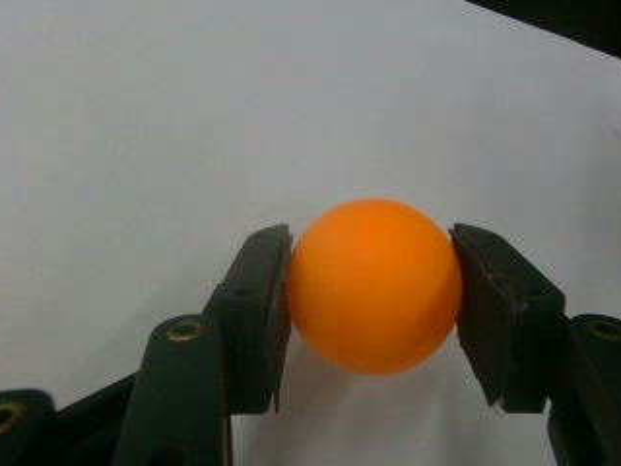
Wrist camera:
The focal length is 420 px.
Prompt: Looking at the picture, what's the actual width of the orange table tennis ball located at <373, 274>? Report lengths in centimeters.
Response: 3.3 cm

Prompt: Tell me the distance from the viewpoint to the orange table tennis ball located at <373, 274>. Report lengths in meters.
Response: 0.071 m

